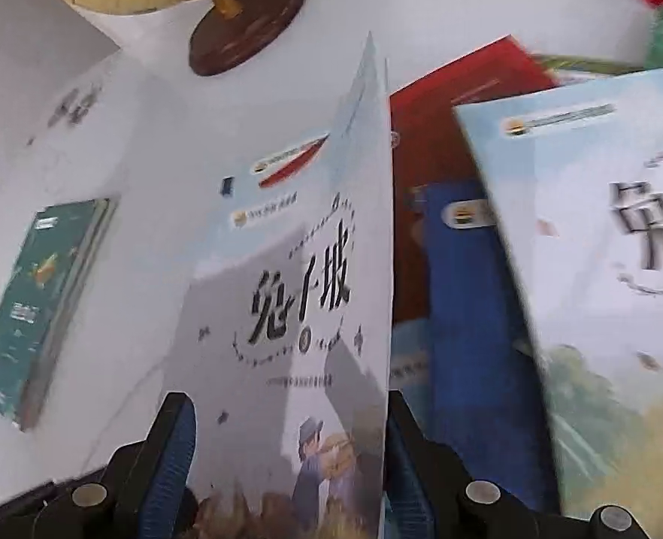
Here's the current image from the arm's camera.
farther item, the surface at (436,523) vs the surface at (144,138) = the surface at (144,138)
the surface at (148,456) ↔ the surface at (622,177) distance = 0.163 m
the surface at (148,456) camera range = 0.081 m
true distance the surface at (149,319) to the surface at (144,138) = 0.206 m
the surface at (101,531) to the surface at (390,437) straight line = 0.063 m
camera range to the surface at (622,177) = 0.136 m
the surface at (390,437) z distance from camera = 0.097 m
